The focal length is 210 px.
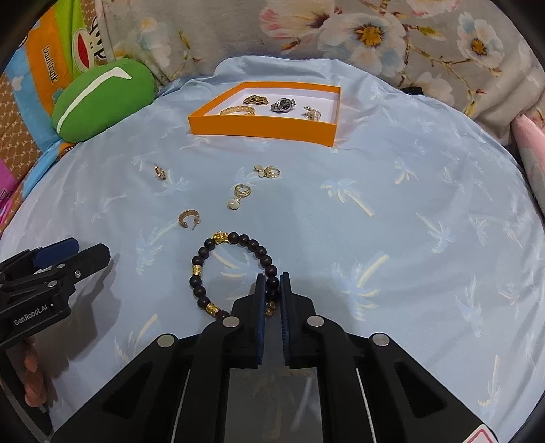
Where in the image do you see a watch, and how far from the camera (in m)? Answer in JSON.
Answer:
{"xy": [283, 104], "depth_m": 0.303}

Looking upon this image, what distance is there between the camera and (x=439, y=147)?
0.262 meters

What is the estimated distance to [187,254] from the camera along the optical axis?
0.476 ft

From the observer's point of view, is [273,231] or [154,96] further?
[154,96]

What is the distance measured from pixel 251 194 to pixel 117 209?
14.9 centimetres

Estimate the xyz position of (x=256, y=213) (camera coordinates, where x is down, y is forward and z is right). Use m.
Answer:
(-0.012, 0.170, -0.014)

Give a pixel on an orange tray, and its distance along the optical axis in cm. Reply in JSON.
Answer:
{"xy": [262, 127], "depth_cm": 24.3}

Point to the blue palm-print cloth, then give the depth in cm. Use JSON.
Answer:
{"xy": [408, 204], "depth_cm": 17.4}

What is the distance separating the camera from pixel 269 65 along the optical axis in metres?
0.385

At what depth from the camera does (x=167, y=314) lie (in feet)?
0.380

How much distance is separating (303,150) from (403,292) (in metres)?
0.181

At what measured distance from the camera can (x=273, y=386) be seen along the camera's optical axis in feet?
0.293

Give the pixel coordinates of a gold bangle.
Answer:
(237, 109)

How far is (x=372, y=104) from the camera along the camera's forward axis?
1.031 feet

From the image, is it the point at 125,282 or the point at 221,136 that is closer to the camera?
the point at 125,282

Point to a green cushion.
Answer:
(102, 99)

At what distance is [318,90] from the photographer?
0.347 meters

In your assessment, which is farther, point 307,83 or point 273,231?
point 307,83

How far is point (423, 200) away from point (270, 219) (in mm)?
160

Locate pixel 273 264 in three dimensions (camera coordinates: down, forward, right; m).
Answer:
(0.024, 0.140, 0.000)

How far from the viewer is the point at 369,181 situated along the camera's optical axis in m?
0.195

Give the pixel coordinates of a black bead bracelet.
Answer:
(204,269)

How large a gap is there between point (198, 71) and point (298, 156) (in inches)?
19.96
